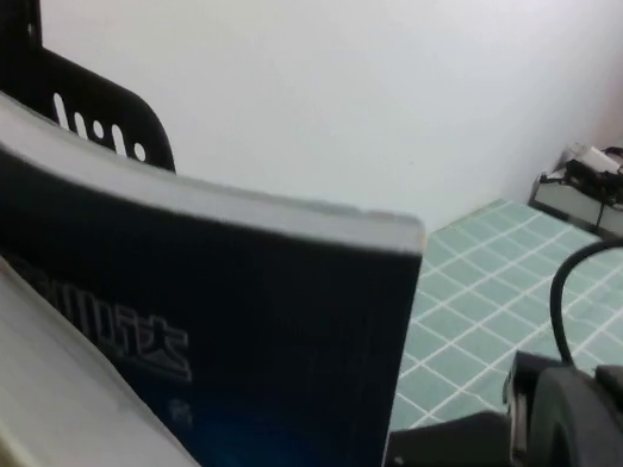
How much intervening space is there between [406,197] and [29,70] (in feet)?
1.223

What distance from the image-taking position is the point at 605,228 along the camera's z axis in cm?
78.4

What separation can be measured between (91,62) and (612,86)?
68.3 cm

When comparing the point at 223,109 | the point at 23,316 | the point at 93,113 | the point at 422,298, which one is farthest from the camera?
the point at 422,298

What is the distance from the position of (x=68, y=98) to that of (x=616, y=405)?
24.1cm

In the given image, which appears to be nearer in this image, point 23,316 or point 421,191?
point 23,316

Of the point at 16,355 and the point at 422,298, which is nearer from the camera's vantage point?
the point at 16,355

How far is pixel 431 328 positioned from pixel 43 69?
1.199 feet

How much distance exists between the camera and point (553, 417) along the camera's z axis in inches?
4.02

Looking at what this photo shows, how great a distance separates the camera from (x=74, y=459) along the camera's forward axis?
10.6 centimetres

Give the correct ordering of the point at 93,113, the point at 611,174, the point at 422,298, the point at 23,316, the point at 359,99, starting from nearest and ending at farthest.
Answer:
the point at 23,316 → the point at 93,113 → the point at 359,99 → the point at 422,298 → the point at 611,174

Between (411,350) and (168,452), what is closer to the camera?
(168,452)

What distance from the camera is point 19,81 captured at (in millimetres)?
289

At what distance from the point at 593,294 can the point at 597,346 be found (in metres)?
0.086

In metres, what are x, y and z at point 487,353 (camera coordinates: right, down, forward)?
(0.132, 0.090, 0.544)

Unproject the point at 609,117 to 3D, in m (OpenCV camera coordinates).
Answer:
(0.358, -0.140, 0.879)

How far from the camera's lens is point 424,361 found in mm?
524

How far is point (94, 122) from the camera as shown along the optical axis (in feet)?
0.907

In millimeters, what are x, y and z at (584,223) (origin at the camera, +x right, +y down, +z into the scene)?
(297, -11, 793)

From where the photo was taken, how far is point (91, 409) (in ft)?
0.383

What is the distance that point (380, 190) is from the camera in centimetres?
56.9

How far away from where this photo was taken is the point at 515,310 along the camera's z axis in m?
0.602

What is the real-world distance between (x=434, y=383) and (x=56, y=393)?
0.415 meters
